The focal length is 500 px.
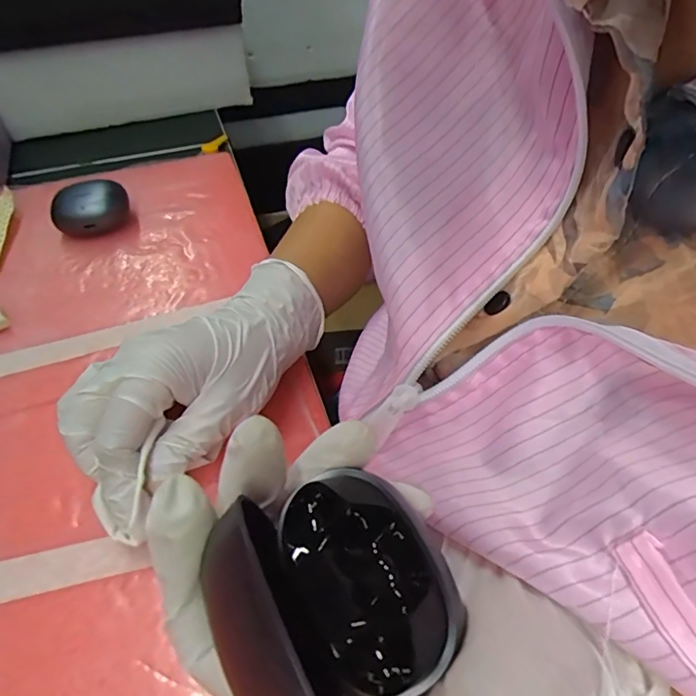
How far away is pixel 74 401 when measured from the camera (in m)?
0.235

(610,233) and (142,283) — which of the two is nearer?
(610,233)

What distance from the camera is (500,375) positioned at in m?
0.172

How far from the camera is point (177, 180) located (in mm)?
452

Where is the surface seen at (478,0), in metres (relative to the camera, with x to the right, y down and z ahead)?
(0.051, -0.135, 0.195)

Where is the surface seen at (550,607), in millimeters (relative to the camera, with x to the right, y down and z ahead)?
(55, 71, 137)

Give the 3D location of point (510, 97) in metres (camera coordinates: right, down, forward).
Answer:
(0.064, -0.099, 0.198)

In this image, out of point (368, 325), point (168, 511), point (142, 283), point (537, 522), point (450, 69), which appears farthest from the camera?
point (142, 283)

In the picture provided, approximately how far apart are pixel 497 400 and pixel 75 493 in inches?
8.39

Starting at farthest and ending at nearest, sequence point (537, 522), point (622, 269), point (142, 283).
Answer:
point (142, 283)
point (622, 269)
point (537, 522)

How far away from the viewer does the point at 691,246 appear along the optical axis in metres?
0.150

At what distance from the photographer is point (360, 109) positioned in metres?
0.205

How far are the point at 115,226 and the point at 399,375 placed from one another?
306 mm

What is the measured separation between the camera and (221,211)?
43.2 centimetres

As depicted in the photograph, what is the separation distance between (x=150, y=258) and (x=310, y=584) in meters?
0.308

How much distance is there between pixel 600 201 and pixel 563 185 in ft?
0.062

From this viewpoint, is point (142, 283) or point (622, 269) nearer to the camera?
point (622, 269)

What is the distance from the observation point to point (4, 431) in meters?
0.280

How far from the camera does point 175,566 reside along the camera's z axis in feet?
0.413

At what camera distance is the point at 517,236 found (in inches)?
7.74

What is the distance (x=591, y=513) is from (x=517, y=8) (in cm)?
18.2

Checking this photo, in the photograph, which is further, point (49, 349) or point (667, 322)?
point (49, 349)
